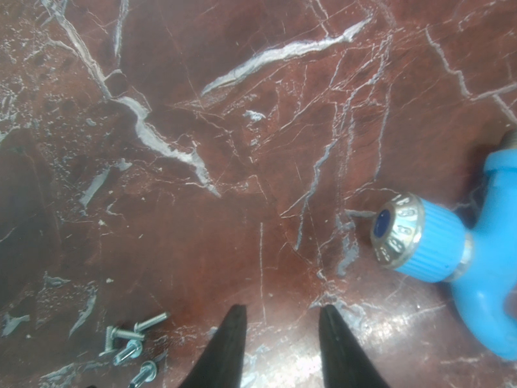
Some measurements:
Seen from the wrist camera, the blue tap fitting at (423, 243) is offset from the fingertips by 64 millimeters right.
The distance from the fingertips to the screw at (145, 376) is 125 millimeters.
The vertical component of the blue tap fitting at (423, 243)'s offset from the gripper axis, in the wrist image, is 24 millimeters up.
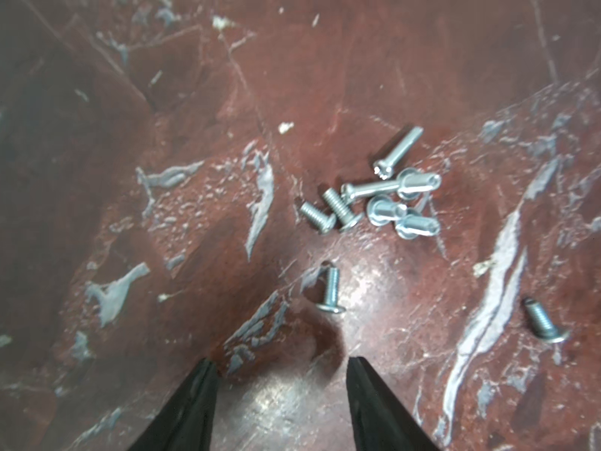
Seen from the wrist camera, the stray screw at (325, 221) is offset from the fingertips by 17 millimeters right.
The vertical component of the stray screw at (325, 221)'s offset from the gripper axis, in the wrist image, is 47 millimeters up.
